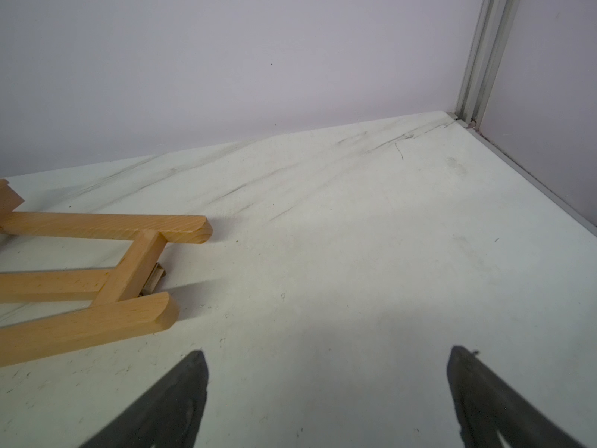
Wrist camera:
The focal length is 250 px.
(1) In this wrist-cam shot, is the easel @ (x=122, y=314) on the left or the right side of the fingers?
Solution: Left.
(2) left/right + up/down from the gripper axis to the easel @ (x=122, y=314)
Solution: Left by 122 mm, down by 29 mm.
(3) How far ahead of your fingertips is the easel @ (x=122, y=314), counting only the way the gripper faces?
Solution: 48 mm.
